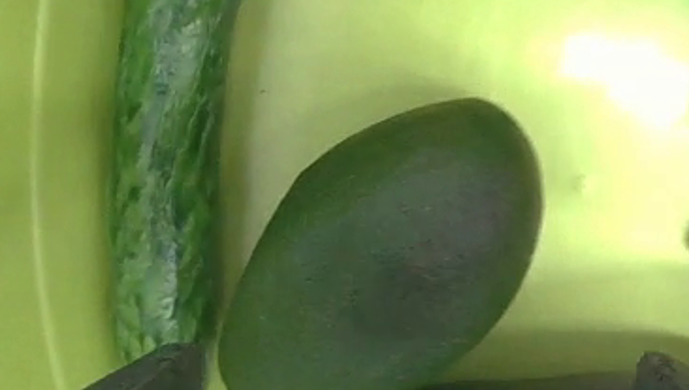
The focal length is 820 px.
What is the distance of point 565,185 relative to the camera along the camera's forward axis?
214mm

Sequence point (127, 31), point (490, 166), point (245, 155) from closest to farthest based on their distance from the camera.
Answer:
point (490, 166) < point (127, 31) < point (245, 155)

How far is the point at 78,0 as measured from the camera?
0.191 meters

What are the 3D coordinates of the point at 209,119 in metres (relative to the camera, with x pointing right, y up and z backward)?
(-0.032, 0.018, -0.205)

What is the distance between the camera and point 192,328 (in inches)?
8.45

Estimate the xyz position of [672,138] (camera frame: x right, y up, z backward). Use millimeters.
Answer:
(86, 15, -208)

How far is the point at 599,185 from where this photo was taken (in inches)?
8.38

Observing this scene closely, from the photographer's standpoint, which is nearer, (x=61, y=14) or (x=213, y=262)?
(x=61, y=14)

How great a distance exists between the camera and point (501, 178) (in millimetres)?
179

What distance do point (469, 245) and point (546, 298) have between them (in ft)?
0.179

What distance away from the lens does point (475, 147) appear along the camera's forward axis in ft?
0.587

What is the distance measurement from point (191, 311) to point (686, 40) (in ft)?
0.474

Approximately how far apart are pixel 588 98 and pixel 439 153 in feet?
0.180

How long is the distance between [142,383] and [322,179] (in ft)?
0.242

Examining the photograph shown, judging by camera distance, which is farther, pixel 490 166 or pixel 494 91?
pixel 494 91

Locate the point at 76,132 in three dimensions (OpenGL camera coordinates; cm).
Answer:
(-6.2, 1.4, -20.0)

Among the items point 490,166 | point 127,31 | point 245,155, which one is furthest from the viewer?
point 245,155

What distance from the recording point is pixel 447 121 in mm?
184

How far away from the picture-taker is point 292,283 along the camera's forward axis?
0.185 m

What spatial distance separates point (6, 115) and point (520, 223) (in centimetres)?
11.2

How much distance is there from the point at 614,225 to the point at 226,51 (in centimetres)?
11.0

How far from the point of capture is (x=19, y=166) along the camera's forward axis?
185 mm

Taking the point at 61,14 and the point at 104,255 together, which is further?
the point at 104,255
